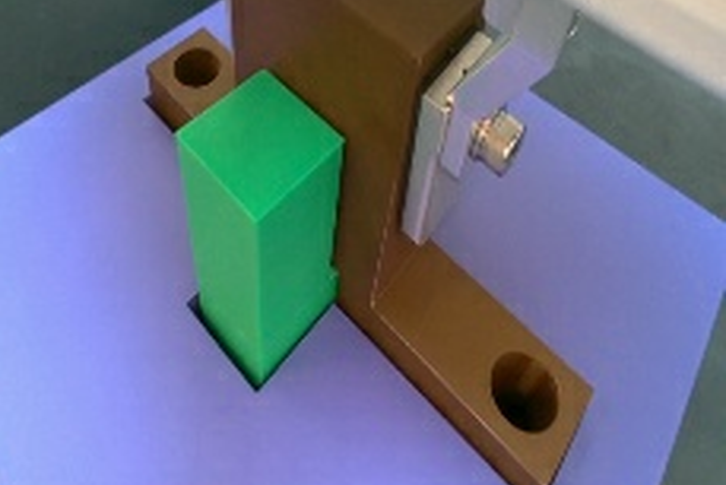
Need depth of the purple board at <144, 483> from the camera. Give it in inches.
5.2 inches from the camera.
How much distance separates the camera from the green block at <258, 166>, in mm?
It's 117 millimetres away.
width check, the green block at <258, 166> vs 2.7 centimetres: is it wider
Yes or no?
Yes.
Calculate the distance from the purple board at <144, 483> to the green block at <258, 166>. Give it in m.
0.071 metres or so.
